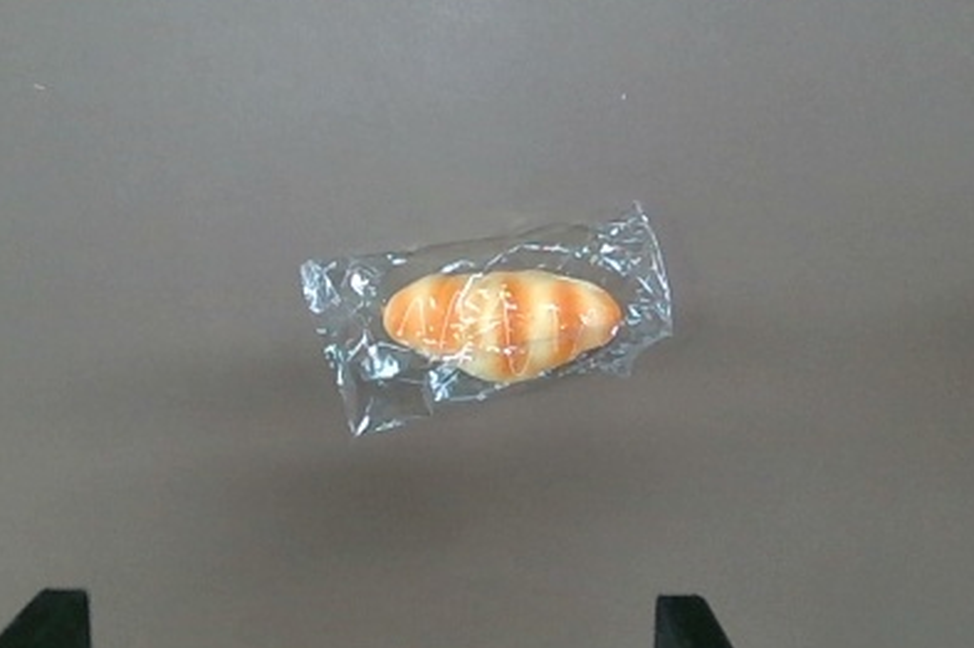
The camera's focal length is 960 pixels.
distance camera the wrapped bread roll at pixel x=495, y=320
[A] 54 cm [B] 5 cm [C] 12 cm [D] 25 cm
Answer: A
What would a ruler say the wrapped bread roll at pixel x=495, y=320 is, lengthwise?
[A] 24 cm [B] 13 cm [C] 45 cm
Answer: B
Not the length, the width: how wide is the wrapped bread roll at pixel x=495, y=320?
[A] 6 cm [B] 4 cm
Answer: A
